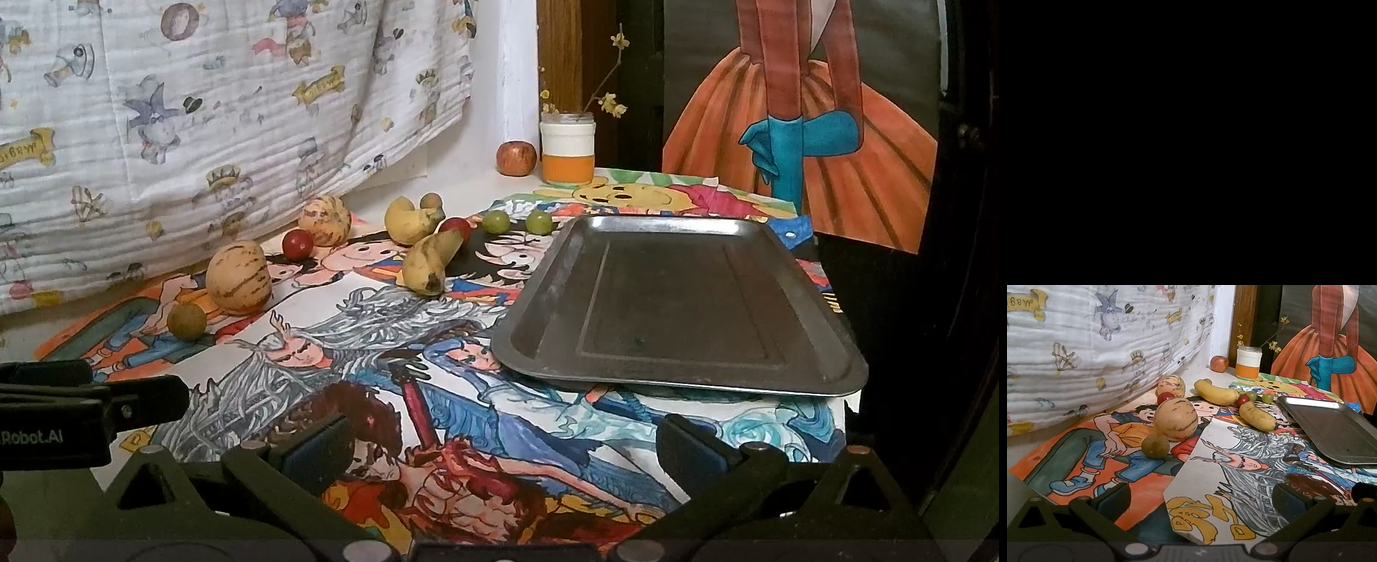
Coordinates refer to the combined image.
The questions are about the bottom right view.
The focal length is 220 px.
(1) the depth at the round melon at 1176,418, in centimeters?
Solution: About 24.5 cm.
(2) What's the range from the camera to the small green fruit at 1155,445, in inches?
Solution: About 8.6 in.
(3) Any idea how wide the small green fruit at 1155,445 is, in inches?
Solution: About 1.1 in.
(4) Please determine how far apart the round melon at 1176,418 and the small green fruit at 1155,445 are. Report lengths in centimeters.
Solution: About 4.3 cm.
